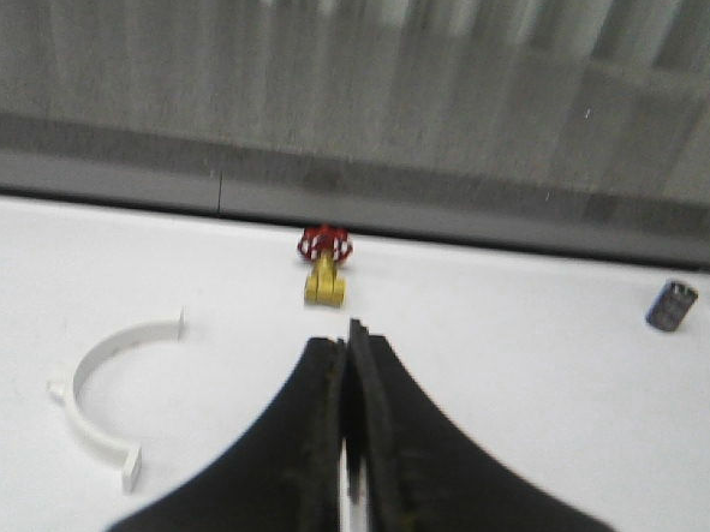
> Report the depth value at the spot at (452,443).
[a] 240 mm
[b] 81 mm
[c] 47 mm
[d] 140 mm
b
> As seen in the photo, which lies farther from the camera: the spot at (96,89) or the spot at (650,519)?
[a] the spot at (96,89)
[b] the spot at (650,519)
a
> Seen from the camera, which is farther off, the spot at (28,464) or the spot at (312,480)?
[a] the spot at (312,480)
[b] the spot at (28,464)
b
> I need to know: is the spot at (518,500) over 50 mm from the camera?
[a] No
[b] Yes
b
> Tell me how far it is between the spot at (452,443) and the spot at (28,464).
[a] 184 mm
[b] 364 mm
b
